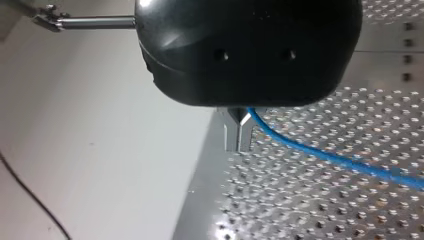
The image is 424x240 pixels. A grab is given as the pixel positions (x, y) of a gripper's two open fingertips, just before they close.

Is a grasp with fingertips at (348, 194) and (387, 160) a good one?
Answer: Yes

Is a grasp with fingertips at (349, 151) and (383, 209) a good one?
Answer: Yes

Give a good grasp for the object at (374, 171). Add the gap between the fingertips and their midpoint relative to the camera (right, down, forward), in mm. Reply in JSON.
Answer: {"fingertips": [[354, 184], [364, 162]], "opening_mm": 31, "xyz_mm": [164, 50, 347]}

